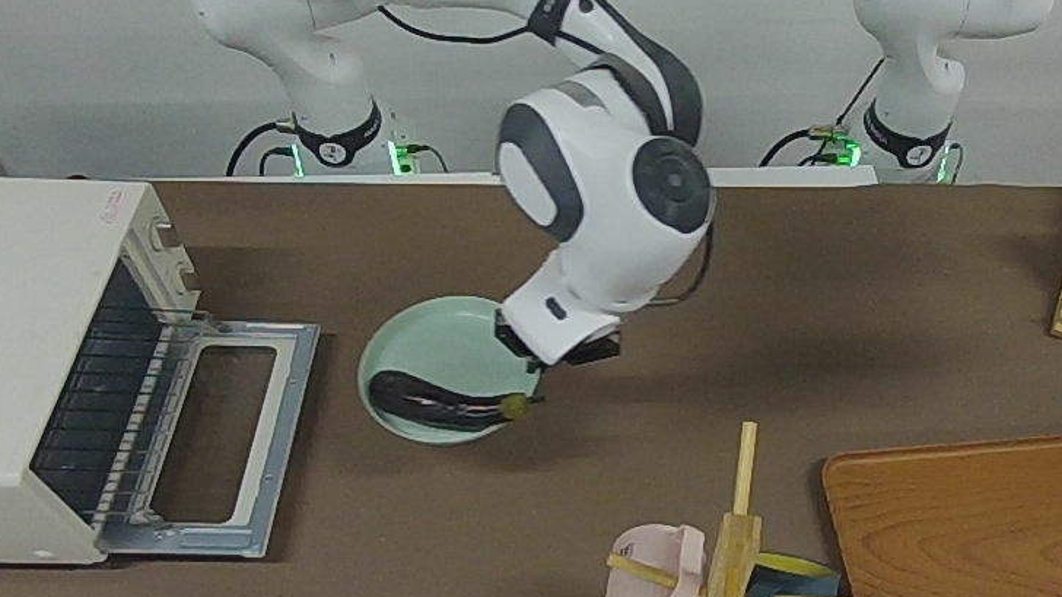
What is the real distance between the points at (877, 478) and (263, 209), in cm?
86.1
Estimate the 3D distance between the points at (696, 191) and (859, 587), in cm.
47.6
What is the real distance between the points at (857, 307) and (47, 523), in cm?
90.1
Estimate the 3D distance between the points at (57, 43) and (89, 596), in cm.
130.6
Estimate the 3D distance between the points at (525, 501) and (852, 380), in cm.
40.9
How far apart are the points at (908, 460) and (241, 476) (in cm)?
72.2
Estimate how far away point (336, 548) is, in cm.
92.9
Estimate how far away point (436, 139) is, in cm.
195.1
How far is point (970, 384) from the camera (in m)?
1.054
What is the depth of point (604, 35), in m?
0.732
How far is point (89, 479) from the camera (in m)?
0.935
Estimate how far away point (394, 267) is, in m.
1.151
